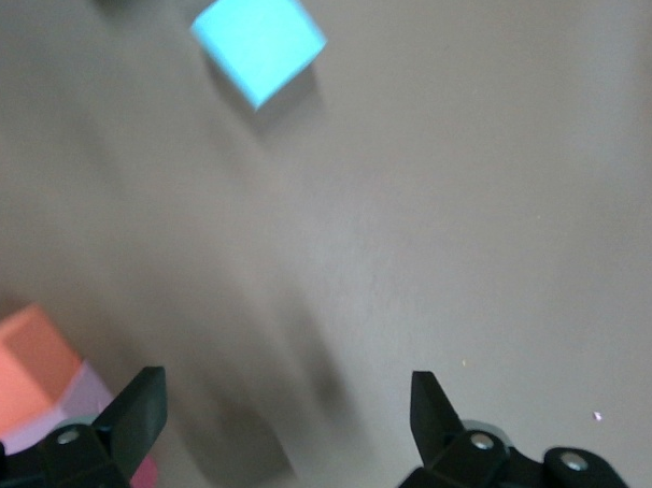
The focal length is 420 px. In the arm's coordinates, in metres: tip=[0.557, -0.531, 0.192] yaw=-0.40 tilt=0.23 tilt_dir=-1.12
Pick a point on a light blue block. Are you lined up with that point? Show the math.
Light blue block: pixel (258, 31)
Going straight down, the gripper lands at: (263, 254)
Error right in the image: about 0.001 m
Error up in the image: about 0.162 m
Image right, in the arm's axes = (cos(yaw), sin(yaw)) = (cos(-0.40), sin(-0.40)) = (0.921, -0.389)
Image up, in the arm's axes = (-sin(yaw), cos(yaw)) = (0.389, 0.921)
Move = error right * image right + error up * image up = 0.001 * (0.921, -0.389) + 0.162 * (0.389, 0.921) = (0.064, 0.149) m
Goal = tip + move = (0.557, -0.531) + (0.064, 0.149) = (0.621, -0.382) m
Distance to move = sqrt(0.064^2 + 0.149^2) = 0.162 m
Lined up (within 0.02 m)? 0.162 >= 0.02, so no
